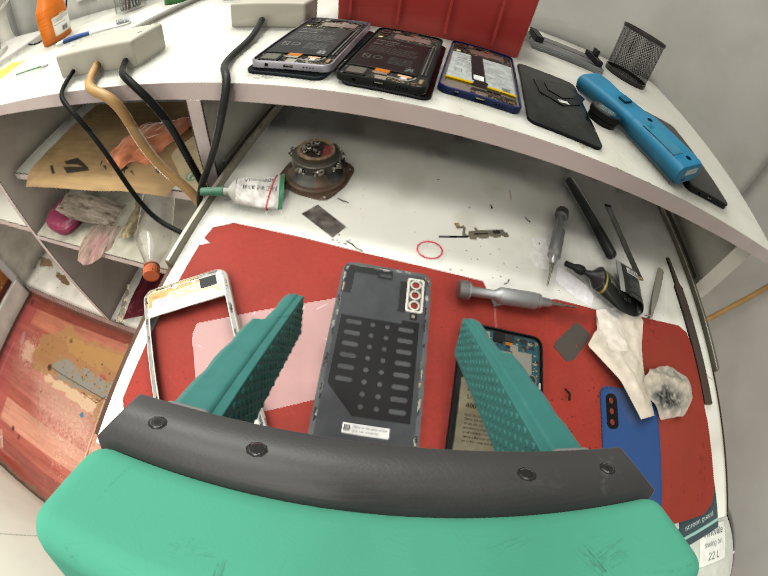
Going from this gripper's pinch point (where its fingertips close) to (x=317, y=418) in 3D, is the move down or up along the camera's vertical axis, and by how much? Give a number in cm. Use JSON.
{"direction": "down", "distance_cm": 6.2}

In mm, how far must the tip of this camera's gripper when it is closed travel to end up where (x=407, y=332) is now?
58

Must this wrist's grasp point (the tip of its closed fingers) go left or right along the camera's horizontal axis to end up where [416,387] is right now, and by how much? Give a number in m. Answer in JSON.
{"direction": "right", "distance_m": 0.024}

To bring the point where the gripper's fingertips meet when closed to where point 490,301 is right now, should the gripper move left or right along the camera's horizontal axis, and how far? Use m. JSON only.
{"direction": "right", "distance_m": 0.090}

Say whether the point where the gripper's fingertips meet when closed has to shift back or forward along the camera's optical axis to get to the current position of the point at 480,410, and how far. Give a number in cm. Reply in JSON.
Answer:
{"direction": "back", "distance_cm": 5.7}

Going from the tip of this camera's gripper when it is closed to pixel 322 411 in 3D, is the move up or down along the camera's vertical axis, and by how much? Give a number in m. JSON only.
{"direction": "down", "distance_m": 0.058}

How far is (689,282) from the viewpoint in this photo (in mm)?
344

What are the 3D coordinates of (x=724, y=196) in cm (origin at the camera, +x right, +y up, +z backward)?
(41.1, 11.1, -28.3)

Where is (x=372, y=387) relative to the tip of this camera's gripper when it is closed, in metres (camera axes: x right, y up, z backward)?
(-0.006, -0.045, -0.028)

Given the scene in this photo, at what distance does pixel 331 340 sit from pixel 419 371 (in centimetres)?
6.6

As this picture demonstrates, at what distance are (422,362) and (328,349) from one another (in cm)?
6.7

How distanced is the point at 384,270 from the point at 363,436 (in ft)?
0.43

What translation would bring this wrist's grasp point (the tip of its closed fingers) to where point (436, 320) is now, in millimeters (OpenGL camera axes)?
(42, -3, -64)

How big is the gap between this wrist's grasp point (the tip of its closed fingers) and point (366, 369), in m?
0.05

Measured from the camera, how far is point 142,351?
226mm

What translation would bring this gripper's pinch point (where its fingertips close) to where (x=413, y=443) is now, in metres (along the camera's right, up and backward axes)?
(0.021, -0.079, -0.010)

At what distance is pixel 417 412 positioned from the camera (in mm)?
229

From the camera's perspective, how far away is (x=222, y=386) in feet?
0.33

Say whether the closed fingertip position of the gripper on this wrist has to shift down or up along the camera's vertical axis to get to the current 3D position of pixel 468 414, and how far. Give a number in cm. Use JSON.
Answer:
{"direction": "down", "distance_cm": 6.3}

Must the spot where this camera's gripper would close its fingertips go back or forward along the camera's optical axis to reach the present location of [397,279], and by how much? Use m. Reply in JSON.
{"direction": "forward", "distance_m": 0.079}
